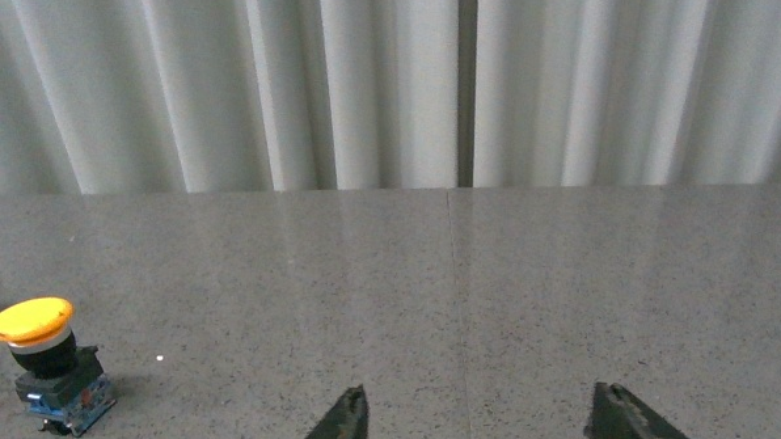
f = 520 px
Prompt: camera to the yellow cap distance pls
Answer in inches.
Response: 10.7 inches

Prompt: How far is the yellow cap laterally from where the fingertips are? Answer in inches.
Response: left 8.4 inches

